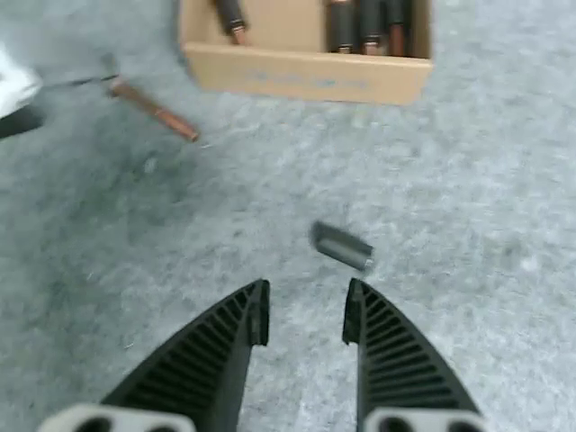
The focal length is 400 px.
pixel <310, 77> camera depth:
10.4in
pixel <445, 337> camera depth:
10.1in
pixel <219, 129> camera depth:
11.3in
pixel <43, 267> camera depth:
10.4in
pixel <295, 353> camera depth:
10.1in
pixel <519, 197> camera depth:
11.1in
